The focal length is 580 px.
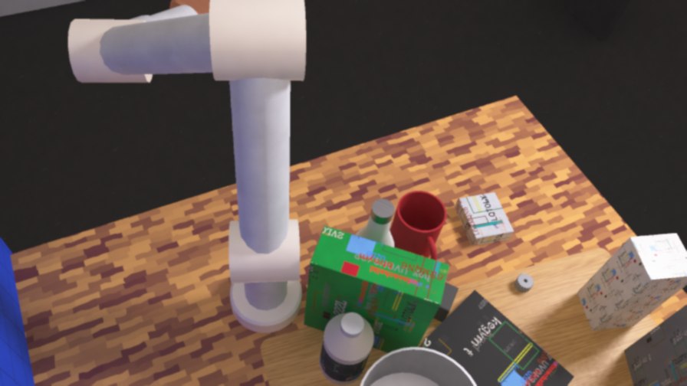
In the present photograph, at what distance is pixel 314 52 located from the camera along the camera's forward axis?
8.679 ft

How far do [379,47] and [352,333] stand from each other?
7.060 ft

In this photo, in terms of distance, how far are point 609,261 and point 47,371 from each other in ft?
2.76

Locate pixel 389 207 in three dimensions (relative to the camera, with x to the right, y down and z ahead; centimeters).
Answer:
(6.1, 2.0, 76.3)

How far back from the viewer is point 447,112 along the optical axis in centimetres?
250.2

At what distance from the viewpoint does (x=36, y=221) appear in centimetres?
201.0

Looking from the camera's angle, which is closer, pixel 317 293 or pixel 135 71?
pixel 135 71

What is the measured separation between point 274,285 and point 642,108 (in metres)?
2.39

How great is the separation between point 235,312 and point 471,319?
1.208ft

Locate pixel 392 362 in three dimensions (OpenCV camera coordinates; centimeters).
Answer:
(6.9, 24.1, 82.1)

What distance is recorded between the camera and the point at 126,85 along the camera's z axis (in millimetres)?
2419

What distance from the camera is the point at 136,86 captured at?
2.42 meters

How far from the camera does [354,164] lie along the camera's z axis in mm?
1096

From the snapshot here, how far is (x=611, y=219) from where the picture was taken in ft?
3.54

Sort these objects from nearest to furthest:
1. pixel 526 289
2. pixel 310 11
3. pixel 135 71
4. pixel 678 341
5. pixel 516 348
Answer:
pixel 135 71
pixel 678 341
pixel 516 348
pixel 526 289
pixel 310 11

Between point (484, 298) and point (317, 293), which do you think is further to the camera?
point (484, 298)

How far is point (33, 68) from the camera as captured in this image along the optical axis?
242.5cm
